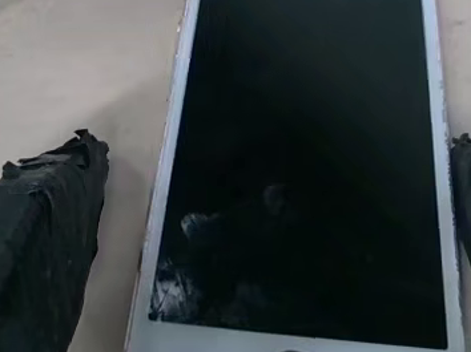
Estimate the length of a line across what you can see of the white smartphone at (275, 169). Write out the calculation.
True size ≈ 5.3 cm
Edge pixels: (158, 169), (449, 169)
Size in the image = 449 − 158 = 291 px
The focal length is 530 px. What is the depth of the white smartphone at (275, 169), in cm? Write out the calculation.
Distance from the camera = focal length × true size ÷ size in the image = 530 × 5.3 ÷ 291 = 9.7 cm
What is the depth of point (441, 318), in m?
0.083
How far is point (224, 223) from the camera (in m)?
0.092
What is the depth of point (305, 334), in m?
0.084
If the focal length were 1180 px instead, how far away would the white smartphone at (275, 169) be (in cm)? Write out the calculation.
Distance from the camera = focal length × true size ÷ size in the image = 1180 × 5.3 ÷ 291 = 21.5 cm
